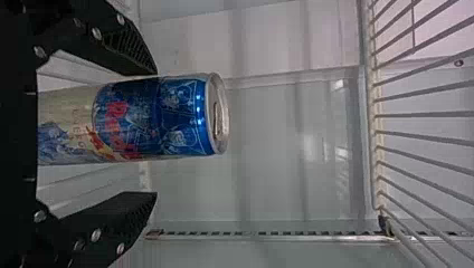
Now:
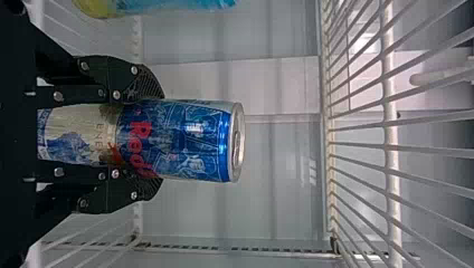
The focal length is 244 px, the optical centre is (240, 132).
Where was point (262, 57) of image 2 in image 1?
[282, 2]
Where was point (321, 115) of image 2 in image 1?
[361, 68]
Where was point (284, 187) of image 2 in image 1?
[317, 159]
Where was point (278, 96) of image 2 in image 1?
[306, 48]
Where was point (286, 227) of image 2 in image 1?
[321, 206]
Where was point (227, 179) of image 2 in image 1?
moved
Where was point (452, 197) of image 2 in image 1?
out of view
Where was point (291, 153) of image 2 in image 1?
[323, 118]
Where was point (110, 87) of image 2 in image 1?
moved
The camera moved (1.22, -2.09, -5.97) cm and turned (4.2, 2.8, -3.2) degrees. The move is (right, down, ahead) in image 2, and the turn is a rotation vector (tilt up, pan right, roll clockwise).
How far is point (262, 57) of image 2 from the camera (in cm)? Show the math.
In image 1: (282, 2)
Lens distortion: small
Without the rotation = (282, 2) rotated by (-4.2, -2.8, 3.2) degrees = (275, 27)
Parallax in y = 27 - 57 = -30 px
Pixels from centre = 27 - 132 = -105 px
Depth = (focal length * move down - pixels from centre * move ahead) / parallax = (244 * (-2.09) - (-105) * (-5.97)) / (-30) = (-509.96 - 626.85) / (-30) = -1136.81 / (-30) = 37.9 cm
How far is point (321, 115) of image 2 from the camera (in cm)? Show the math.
In image 1: (361, 68)
Lens distortion: small
Without the rotation = (361, 68) rotated by (-4.2, -2.8, 3.2) degrees = (348, 94)
Parallax in x = 348 - 321 = 27 px
Pixels from centre = 348 - 240 = 108 px
Depth = (focal length * move right - pixels from centre * move ahead) / parallax = (244 * 1.22 - 108 * (-5.97)) / 27 = (297.68 - (-644.76)) / 27 = 942.44 / 27 = 34.9 cm
